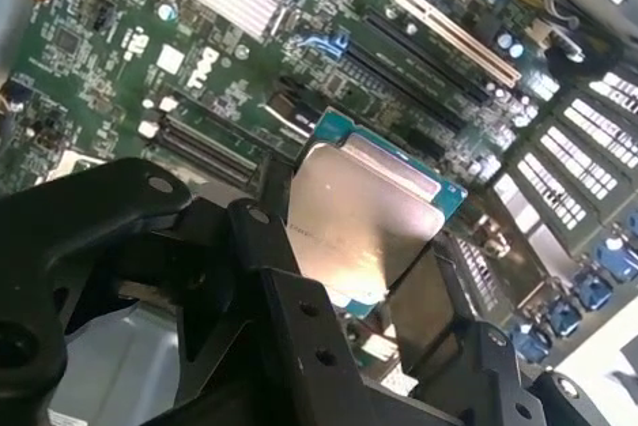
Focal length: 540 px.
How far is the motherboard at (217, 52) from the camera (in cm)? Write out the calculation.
Real size ≈ 30.2 cm
Edges: (18, 60), (543, 40)
Apparent size = √((543 - 18)² + (60 - 40)²) = 525 px
Distance from the camera = focal length × real size / apparent size = 540 × 30.2 / 525 = 31.1 cm
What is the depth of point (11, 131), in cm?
33.1
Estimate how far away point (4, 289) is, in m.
0.068
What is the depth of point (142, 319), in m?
0.411
